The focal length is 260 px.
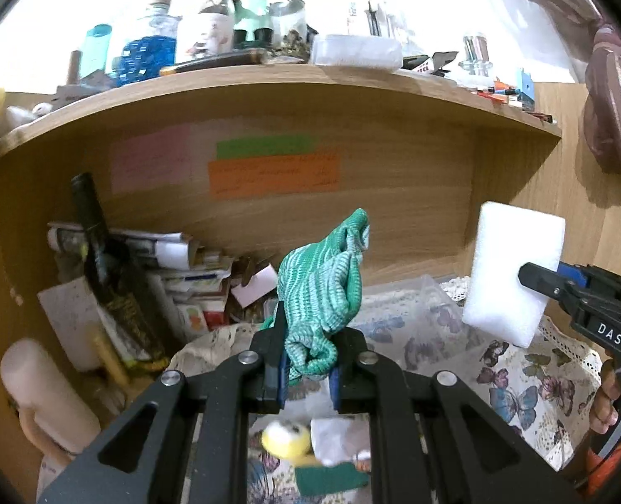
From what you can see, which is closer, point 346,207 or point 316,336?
point 316,336

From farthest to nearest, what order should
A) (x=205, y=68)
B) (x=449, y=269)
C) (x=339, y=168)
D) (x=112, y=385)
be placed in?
(x=449, y=269) → (x=339, y=168) → (x=112, y=385) → (x=205, y=68)

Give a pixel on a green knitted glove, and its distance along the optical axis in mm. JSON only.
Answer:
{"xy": [324, 287], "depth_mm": 91}

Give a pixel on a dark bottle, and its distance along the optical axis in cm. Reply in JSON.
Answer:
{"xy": [101, 266], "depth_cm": 21.9}

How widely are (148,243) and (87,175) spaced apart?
120 millimetres

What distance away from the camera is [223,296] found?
35.0 cm

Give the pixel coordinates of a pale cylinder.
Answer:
(43, 391)

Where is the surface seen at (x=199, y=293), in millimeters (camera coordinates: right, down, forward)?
(-152, 58, 329)

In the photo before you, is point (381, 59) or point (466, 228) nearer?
point (381, 59)

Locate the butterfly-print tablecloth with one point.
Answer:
[529,387]

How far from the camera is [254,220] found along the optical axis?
446 mm

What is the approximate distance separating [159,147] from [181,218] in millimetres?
130

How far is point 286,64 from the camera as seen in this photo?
18.5cm

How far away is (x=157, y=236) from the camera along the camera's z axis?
286mm

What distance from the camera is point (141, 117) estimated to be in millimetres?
233

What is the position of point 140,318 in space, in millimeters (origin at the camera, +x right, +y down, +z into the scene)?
(-206, 83, 258)

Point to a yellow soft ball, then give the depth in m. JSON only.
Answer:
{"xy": [286, 437], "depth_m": 0.214}

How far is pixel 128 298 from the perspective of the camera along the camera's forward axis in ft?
0.802

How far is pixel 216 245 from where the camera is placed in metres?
0.438

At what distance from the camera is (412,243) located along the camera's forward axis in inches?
22.66

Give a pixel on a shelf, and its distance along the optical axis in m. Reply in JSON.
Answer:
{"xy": [267, 79], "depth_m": 0.186}

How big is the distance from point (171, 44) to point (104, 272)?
25.9cm

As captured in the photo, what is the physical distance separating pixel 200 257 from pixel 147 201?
14.3cm
